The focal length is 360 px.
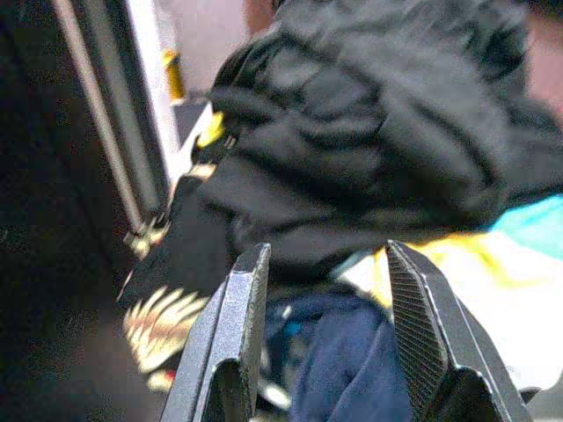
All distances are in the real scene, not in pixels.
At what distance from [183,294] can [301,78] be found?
201 mm

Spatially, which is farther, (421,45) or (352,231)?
(421,45)

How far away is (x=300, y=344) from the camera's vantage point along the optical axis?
0.246 m

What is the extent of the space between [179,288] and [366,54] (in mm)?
236

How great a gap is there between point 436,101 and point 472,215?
82mm

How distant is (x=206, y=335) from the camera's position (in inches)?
2.90

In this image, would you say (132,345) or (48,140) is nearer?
(132,345)

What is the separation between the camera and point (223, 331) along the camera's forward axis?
2.90 inches

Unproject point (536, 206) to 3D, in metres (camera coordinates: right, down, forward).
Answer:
(0.178, -0.002, 0.258)

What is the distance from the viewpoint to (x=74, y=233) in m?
0.433

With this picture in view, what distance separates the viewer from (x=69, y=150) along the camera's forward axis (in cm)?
42.6

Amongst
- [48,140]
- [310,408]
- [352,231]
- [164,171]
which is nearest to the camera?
[310,408]

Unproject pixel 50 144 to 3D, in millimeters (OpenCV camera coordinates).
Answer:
(-265, -72, 392)

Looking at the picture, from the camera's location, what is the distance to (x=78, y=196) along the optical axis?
1.458 feet

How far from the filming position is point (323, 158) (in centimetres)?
26.7

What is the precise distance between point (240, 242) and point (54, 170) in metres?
0.280

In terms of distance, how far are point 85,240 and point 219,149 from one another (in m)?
0.243

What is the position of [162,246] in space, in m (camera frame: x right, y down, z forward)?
(-0.102, 0.030, 0.289)

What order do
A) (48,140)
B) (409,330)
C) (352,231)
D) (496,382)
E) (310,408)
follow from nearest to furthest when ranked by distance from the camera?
1. (496,382)
2. (409,330)
3. (310,408)
4. (352,231)
5. (48,140)

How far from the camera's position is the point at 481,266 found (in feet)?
0.799

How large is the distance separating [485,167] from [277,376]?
19.9 centimetres

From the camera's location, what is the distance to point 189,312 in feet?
0.856
